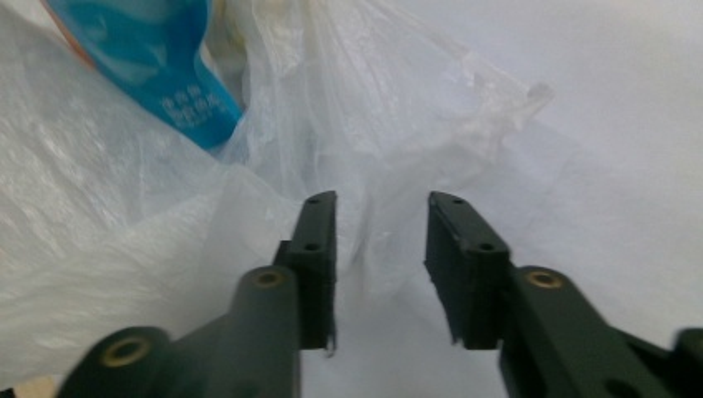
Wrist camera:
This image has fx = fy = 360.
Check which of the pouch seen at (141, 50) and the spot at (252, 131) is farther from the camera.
The spot at (252, 131) is more distant.
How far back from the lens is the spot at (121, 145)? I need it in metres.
0.175 m, roughly.
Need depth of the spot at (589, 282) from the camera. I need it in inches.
It's 5.3 in away.
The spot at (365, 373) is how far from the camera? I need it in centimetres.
It's 12.7 cm away.
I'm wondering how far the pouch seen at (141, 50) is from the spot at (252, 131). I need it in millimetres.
Roughly 60 mm.
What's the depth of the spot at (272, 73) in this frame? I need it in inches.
About 7.2 in from the camera.
